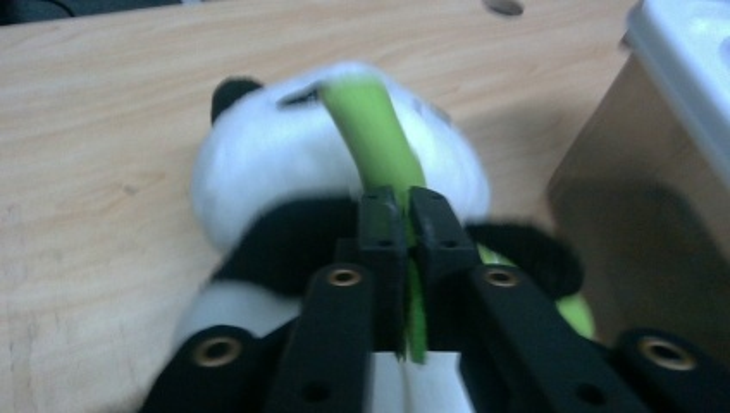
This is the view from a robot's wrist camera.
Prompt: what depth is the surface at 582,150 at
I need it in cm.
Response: 24.5 centimeters

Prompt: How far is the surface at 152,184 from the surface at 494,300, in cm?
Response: 23.9 centimeters

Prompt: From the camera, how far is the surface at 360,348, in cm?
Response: 5.5 centimeters

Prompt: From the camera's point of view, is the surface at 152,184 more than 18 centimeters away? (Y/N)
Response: Y

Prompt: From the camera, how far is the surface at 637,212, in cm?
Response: 20.6 centimeters

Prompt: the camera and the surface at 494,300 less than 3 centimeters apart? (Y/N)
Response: N

